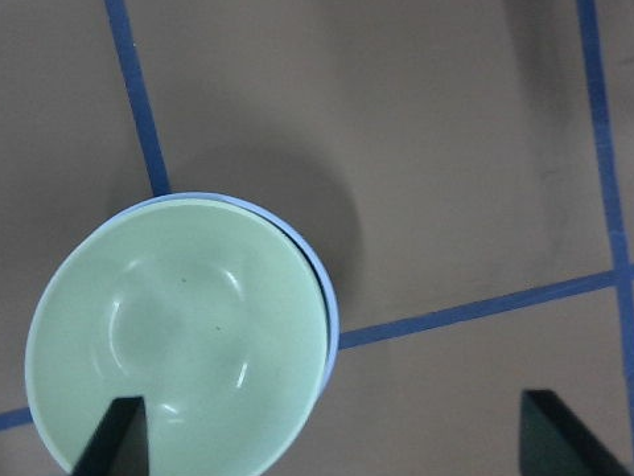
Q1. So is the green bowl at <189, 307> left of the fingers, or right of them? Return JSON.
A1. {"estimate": "left"}

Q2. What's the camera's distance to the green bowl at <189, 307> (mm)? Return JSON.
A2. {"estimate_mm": 339}

